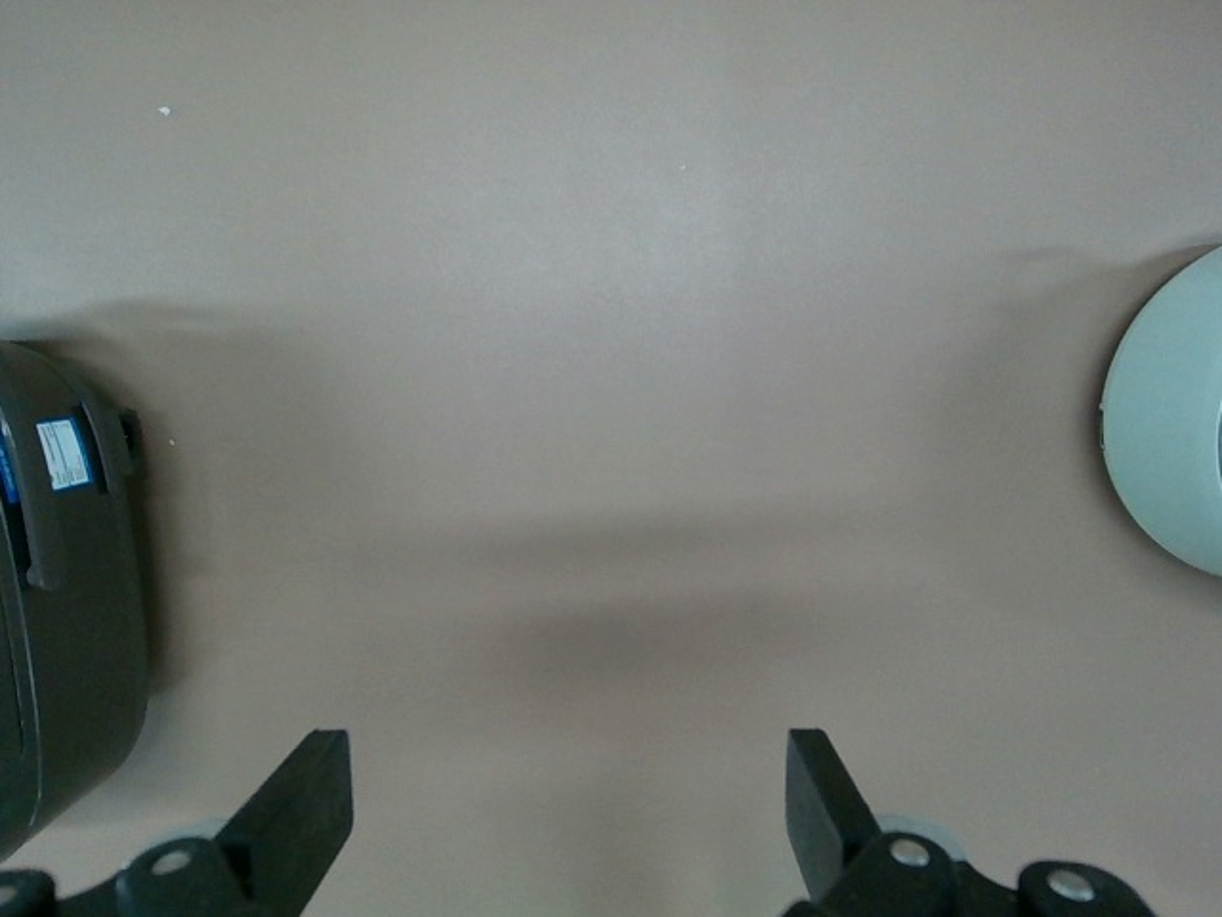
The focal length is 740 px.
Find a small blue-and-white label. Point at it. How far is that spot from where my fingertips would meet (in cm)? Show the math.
Where the fingertips would meet: at (570, 746), depth: about 16.4 cm
Small blue-and-white label: at (62, 453), depth: about 47.6 cm
Ahead = object depth - fingertip depth = 47.6 - 16.4 = 31.2 cm
Right of the fingertips: about -35.0 cm
Down from the fingertips: about -7.1 cm
Straight-line distance = sqrt(ahead^2 + right^2 + down^2) = sqrt(31.2^2 + (-35.0)^2 + (-7.1)^2) = 47.4 cm
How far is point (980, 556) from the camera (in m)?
0.56
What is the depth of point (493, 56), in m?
0.53
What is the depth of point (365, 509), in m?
0.58
